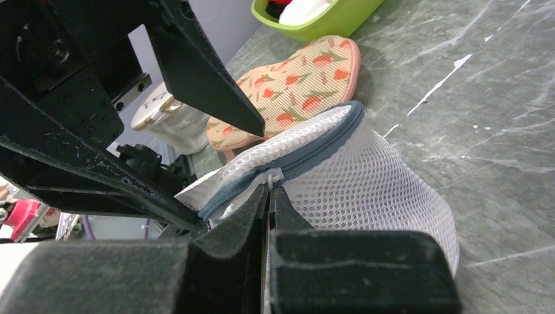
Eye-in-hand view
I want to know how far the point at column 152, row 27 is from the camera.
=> 15.6 cm
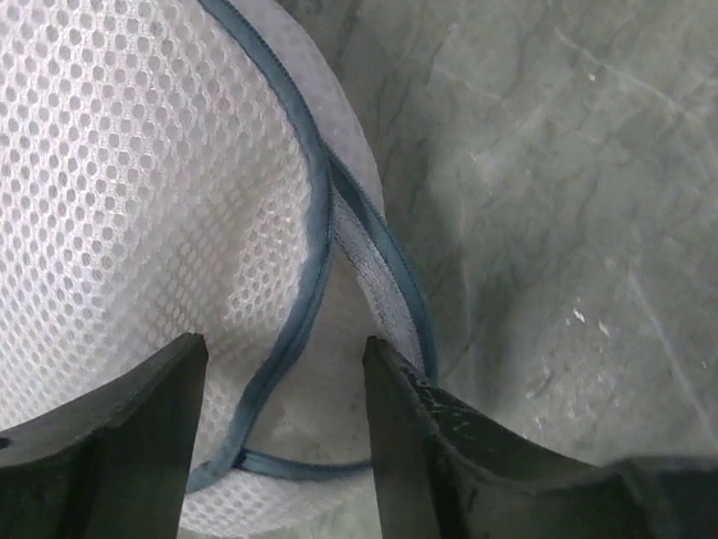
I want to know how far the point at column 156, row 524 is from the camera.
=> 9.9 cm
